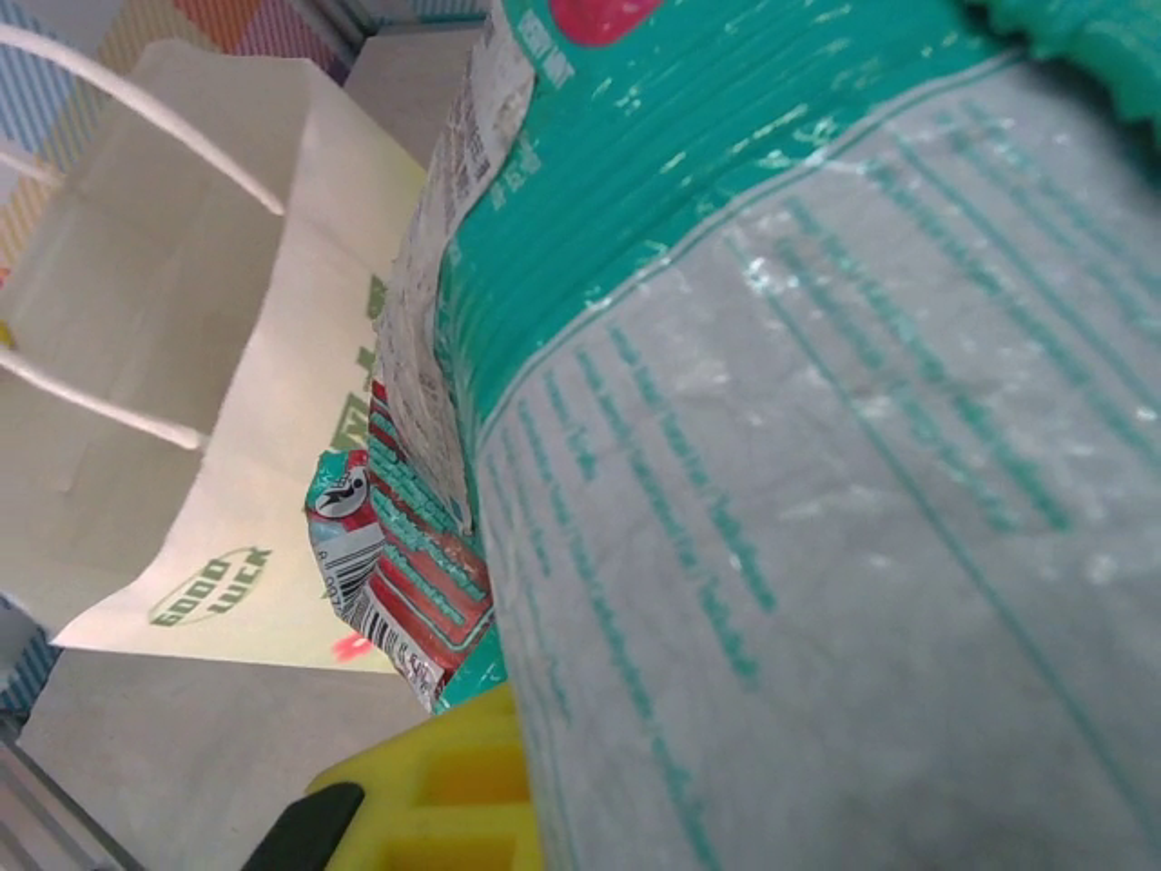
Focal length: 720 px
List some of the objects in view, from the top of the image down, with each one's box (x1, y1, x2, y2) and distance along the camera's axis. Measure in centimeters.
white paper bag: [0, 42, 423, 670], 32.6 cm
red and teal wrapper: [307, 385, 506, 713], 11.0 cm

